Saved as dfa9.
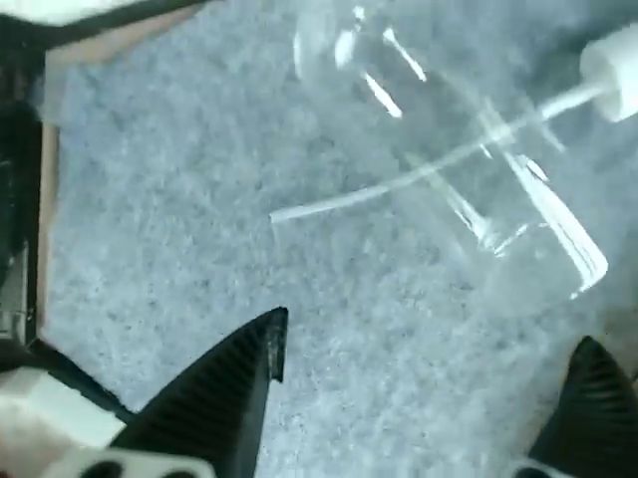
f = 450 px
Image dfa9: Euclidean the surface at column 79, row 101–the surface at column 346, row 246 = 9.2 cm.
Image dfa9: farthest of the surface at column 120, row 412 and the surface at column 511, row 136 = The surface at column 120, row 412.
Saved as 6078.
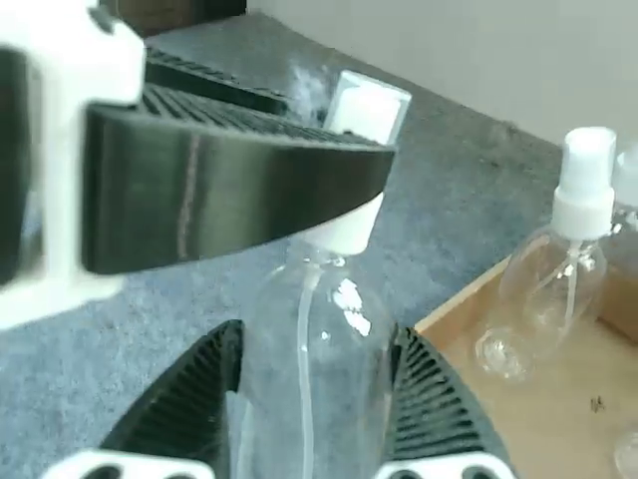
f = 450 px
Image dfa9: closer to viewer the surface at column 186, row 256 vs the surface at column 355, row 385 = The surface at column 186, row 256.
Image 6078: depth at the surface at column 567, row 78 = 42.9 cm.
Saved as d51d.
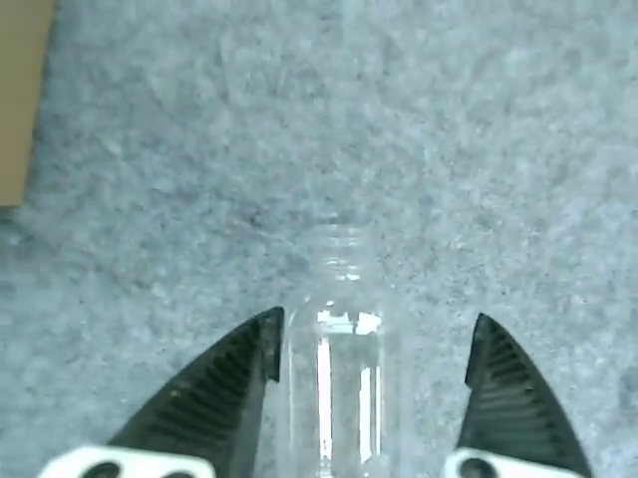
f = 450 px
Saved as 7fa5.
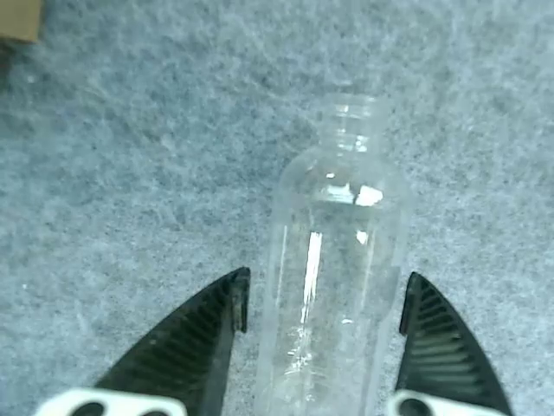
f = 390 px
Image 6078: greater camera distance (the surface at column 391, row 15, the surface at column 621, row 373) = The surface at column 391, row 15.
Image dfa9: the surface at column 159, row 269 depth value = 15.1 cm.
